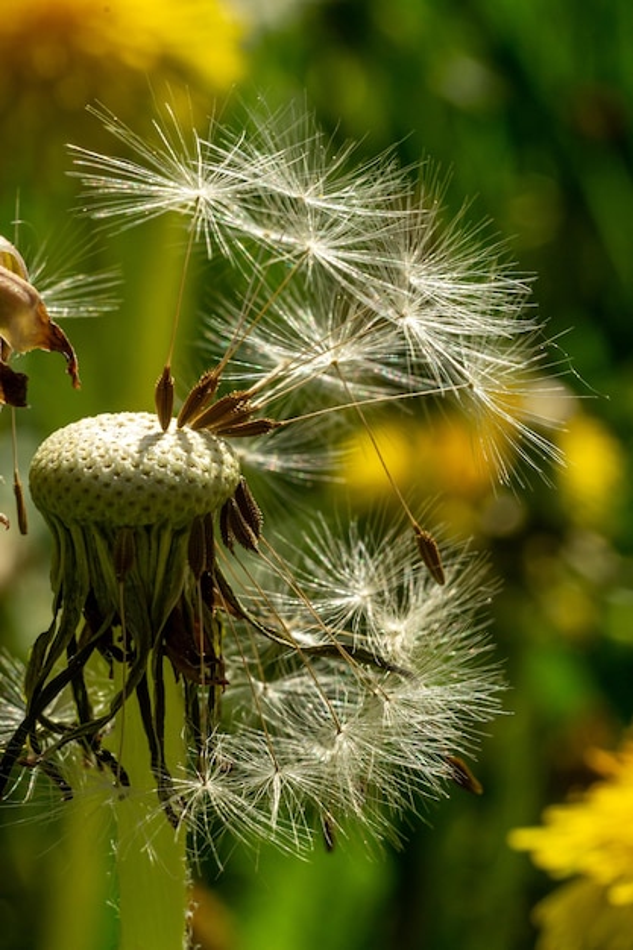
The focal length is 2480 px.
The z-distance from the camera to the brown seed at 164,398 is 145 millimetres.
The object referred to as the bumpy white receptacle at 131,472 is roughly 12 millimetres long.
